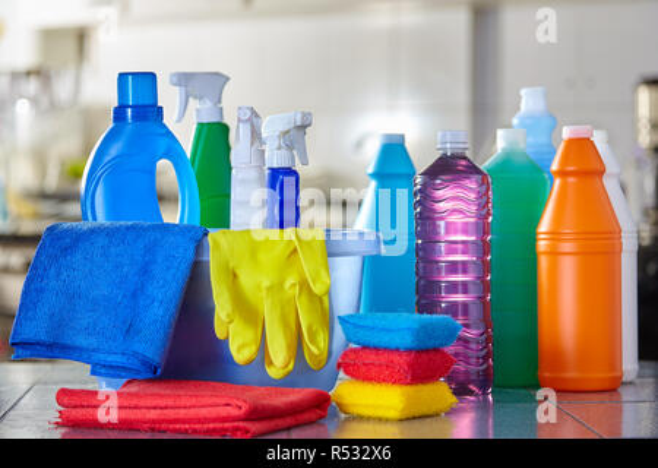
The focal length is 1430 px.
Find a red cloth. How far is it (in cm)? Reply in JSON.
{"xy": [193, 407], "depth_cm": 128.9}
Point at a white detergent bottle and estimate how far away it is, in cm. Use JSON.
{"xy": [625, 256], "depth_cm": 155.1}
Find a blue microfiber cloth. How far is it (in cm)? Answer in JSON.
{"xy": [106, 294], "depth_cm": 136.5}
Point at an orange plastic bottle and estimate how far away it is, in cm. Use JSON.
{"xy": [578, 272], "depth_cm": 148.4}
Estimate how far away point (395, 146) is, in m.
1.58
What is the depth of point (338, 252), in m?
1.41
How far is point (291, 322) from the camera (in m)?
1.38
